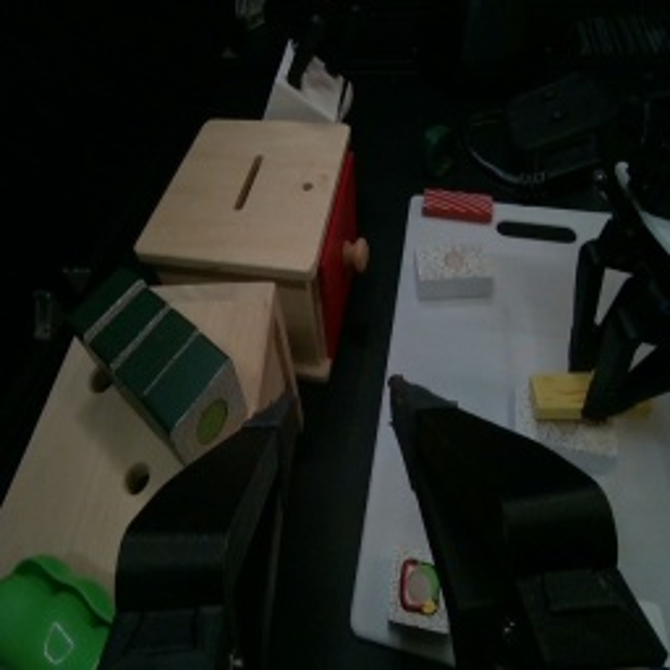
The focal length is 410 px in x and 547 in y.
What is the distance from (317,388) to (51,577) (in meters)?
0.241

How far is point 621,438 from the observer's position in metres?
0.324

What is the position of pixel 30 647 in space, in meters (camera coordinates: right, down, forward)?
(-0.111, 0.085, 0.148)

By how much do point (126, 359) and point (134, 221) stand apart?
1.284ft

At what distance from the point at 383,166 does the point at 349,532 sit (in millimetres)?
355

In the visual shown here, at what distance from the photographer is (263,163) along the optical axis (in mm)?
378

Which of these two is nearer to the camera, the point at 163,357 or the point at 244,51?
the point at 163,357

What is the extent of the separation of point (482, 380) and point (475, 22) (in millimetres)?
407

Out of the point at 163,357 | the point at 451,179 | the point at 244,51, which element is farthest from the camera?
the point at 244,51

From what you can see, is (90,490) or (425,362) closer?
(90,490)

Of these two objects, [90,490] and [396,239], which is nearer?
[90,490]

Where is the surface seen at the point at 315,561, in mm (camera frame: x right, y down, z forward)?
(-16, 126, 309)

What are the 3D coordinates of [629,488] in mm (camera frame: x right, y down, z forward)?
(221, 85, 306)

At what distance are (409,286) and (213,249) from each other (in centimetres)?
20.0

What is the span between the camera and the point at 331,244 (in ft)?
1.122

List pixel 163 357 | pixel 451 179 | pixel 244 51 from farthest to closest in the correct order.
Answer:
1. pixel 244 51
2. pixel 451 179
3. pixel 163 357

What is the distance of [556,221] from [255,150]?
32.9 cm

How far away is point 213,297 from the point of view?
0.891 feet

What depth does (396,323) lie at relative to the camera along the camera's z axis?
40.5 centimetres

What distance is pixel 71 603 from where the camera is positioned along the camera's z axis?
0.158 meters

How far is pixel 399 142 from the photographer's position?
55.1 cm

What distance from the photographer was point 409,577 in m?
0.269

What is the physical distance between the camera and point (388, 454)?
1.114ft
